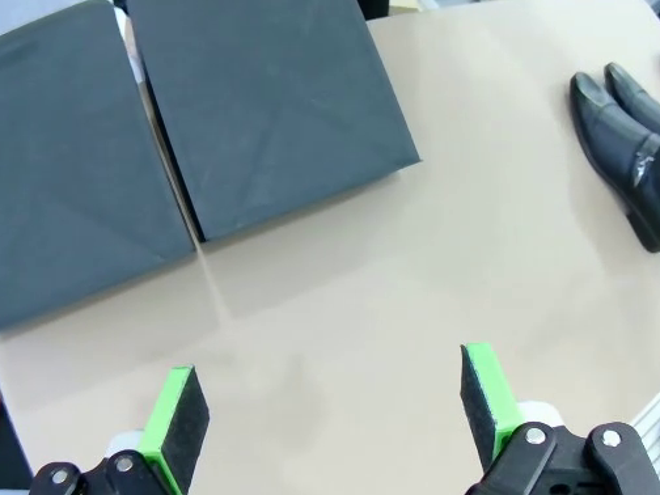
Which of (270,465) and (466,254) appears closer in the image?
(270,465)

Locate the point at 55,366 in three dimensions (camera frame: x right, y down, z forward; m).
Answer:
(-0.256, 0.113, 0.384)

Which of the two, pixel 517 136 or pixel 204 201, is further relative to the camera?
pixel 517 136

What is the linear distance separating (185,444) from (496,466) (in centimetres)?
7.9

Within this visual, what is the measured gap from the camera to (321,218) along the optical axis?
0.474 meters

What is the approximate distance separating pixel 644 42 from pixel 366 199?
67.0 centimetres

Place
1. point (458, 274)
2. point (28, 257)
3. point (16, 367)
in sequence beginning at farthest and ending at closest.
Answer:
1. point (458, 274)
2. point (16, 367)
3. point (28, 257)

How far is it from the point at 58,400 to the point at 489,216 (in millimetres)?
485

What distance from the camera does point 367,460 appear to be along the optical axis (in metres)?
0.419

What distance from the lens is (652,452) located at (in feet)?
2.040

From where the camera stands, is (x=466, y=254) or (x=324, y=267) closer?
(x=324, y=267)

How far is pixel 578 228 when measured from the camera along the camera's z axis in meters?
0.536

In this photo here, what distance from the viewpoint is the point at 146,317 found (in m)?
0.415

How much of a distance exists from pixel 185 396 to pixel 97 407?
1.077 feet

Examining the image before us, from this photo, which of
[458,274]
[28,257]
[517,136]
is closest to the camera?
[28,257]

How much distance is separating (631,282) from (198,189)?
0.534 meters

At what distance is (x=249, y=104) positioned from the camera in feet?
1.300

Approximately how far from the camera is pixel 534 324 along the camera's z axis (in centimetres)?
49.0

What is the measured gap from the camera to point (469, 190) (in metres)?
0.516

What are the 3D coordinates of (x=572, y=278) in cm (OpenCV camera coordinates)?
(28.9, 3.8, 51.5)

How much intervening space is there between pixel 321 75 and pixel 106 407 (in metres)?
0.364

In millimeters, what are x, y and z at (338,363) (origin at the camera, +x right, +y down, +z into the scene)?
(8, 109, 439)

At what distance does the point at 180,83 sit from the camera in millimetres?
378
